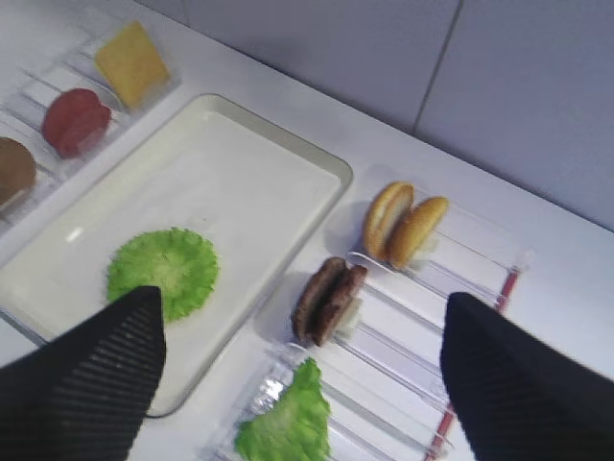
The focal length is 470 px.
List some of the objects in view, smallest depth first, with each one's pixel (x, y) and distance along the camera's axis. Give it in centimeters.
1. green lettuce leaf: [295, 428]; 39.1 cm
2. yellow bread bun: [414, 227]; 49.8 cm
3. yellow bread bun: [383, 214]; 50.1 cm
4. green lettuce leaf: [182, 263]; 51.5 cm
5. yellow bread bun: [17, 166]; 53.1 cm
6. white cutting board: [218, 170]; 60.5 cm
7. yellow cheese slice: [131, 63]; 61.4 cm

